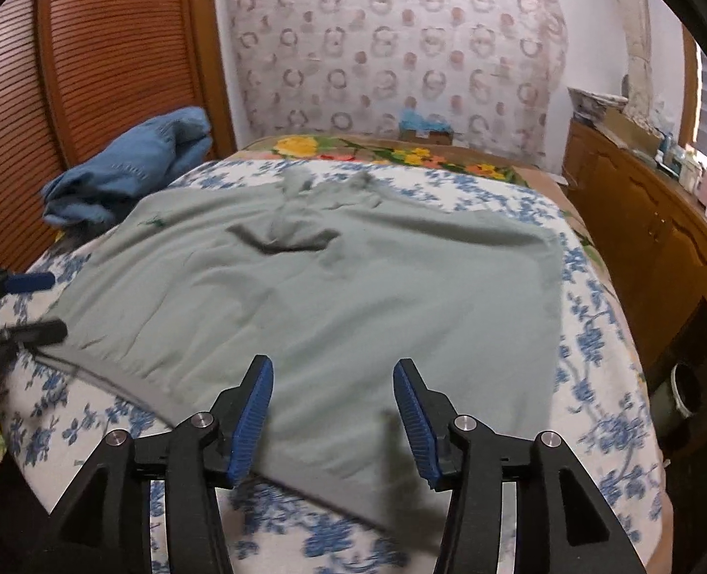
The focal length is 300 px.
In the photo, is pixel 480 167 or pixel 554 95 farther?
pixel 554 95

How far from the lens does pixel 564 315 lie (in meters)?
0.18

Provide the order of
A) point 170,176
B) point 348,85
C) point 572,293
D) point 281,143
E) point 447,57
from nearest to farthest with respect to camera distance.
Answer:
point 572,293, point 170,176, point 281,143, point 447,57, point 348,85

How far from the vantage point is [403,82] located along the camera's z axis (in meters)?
1.63

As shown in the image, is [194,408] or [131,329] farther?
[131,329]

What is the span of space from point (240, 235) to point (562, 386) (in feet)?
0.87

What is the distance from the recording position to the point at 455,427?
7.6 cm

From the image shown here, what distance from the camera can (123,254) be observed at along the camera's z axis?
245mm

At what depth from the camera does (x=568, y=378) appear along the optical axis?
14.6 cm

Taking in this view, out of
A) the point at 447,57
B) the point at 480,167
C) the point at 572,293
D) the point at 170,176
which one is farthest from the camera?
the point at 447,57

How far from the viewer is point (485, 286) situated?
0.21 metres

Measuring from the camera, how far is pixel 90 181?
241mm

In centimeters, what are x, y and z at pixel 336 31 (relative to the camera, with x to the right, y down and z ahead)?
(-7.4, -167.5, 145.4)

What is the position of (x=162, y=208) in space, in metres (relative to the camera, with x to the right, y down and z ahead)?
(-0.216, -0.090, 0.287)

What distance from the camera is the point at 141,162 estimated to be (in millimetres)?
277

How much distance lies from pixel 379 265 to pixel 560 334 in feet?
0.47

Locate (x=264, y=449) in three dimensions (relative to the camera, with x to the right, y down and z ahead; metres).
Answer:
(-0.040, 0.077, 0.122)

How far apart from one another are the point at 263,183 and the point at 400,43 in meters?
1.85

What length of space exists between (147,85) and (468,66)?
178.3cm

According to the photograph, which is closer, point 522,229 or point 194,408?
point 194,408

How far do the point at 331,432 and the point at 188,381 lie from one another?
0.09m

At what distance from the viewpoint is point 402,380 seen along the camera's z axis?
108 mm

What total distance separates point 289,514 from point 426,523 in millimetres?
59
